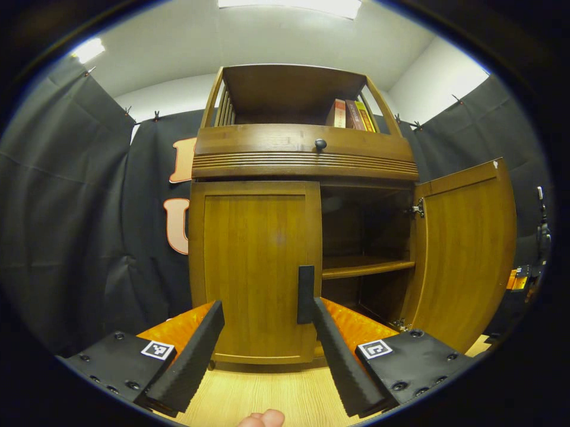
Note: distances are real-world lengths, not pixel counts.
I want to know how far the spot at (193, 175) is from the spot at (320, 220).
0.289 metres.
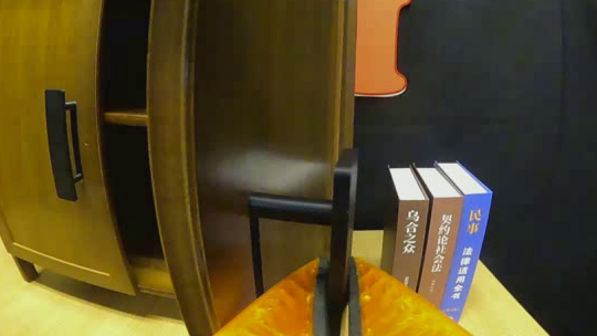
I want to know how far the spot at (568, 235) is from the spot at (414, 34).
0.786 metres.
